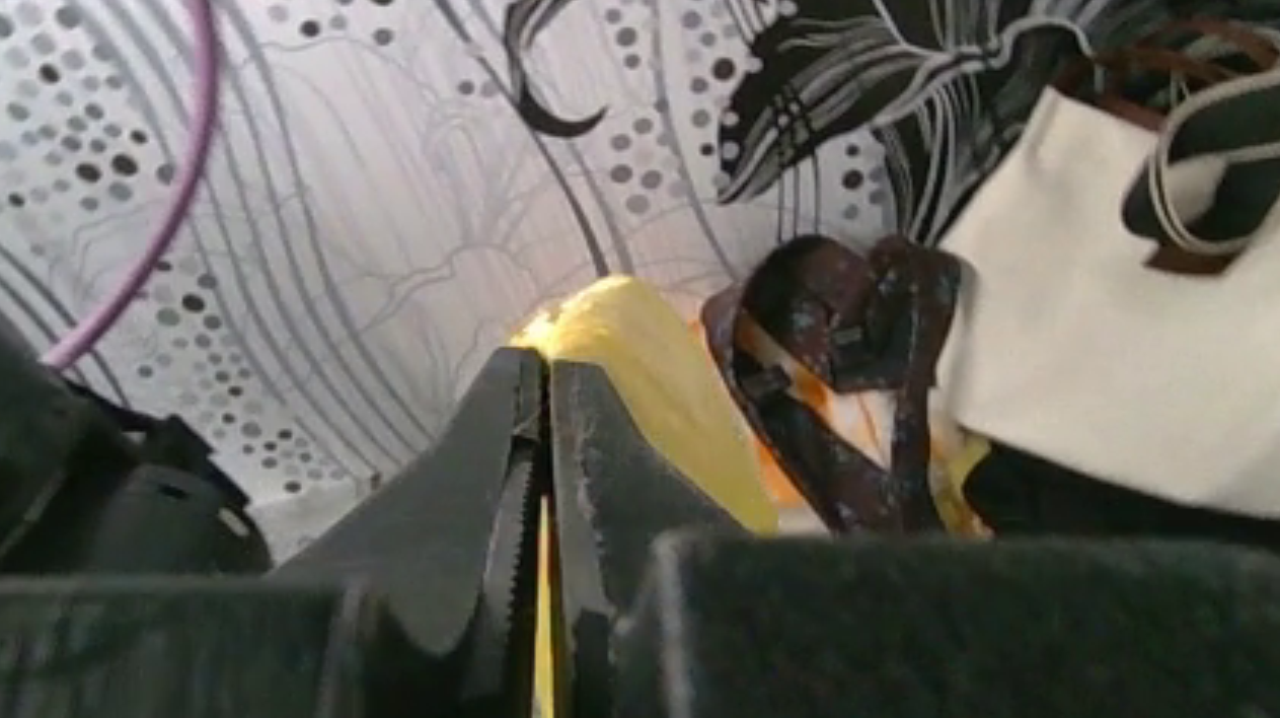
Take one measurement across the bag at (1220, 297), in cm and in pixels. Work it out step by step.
Actual size ≈ 21.2 cm
Edges: (1220, 86), (1220, 506)
Size in the image = 506 − 86 = 420 px
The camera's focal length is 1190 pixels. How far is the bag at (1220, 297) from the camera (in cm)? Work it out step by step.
Depth = focal length × actual size ÷ size in the image = 1190 × 21.2 ÷ 420 = 60.1 cm
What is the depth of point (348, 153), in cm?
72.6
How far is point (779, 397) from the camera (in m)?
0.73
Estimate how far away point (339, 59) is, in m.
0.68
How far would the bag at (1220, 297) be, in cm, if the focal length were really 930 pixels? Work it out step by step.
Depth = focal length × actual size ÷ size in the image = 930 × 21.2 ÷ 420 = 46.9 cm
